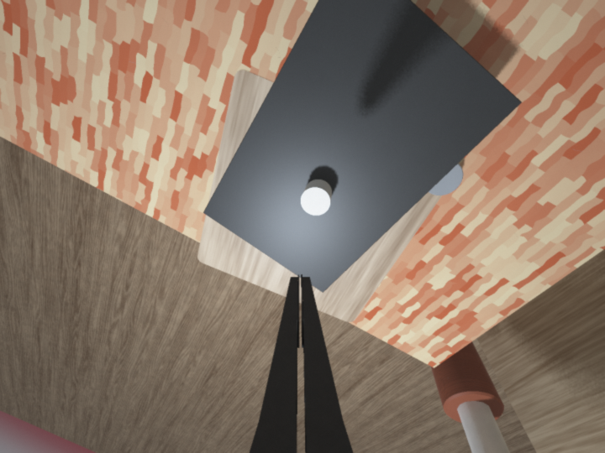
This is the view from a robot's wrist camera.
### Pick whichever of point [68, 13] and the box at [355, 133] is closer to the fingertips.
A) point [68, 13] B) the box
B

### How far apart sideways are the gripper tips and the cap, and in what direction, in cm?
1.4 cm to the right

### How far away is point [427, 158] from the hand's fingertips?
A) 35.6 cm B) 170.8 cm C) 16.2 cm D) 78.0 cm
C

### Which direction, up or down in its own view, must the hand go to point right at point [138, 130]?
A) down B) up
B

